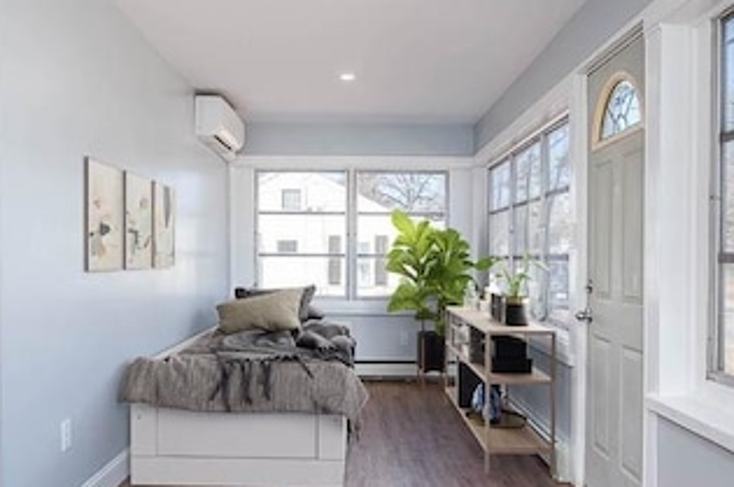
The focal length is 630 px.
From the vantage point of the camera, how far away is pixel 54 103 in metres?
2.61

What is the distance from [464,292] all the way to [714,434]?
13.0 ft

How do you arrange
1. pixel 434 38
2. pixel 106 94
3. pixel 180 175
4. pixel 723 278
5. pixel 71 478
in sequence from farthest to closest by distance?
pixel 180 175, pixel 434 38, pixel 106 94, pixel 71 478, pixel 723 278

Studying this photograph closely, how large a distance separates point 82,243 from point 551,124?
2910 millimetres

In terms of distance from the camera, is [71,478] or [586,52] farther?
[586,52]

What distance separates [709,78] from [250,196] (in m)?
4.66

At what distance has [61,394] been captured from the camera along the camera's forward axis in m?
2.63

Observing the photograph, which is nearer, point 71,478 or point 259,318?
point 71,478

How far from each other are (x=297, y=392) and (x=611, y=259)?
1669 mm

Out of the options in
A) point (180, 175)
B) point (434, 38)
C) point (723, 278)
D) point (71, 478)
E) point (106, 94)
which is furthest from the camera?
point (180, 175)

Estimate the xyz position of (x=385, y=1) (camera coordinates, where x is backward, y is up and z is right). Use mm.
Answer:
(-3275, 1243, 88)

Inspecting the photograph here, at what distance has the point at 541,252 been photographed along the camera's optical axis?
14.2ft

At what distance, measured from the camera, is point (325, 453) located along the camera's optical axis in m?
3.24

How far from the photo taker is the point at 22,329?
232 cm

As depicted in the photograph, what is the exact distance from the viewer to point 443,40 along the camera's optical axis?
3.91 metres

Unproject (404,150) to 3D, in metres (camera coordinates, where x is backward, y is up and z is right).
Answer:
(-6.41, 0.94, 0.36)

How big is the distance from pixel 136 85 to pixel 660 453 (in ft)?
10.7

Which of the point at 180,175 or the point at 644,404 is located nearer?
the point at 644,404

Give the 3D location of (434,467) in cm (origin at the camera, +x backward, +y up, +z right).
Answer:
(-362, -131, 39)

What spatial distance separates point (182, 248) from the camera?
4620 mm

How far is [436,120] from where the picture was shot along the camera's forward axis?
618cm

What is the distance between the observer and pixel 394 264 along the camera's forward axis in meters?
5.96

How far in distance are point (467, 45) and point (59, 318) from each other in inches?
112
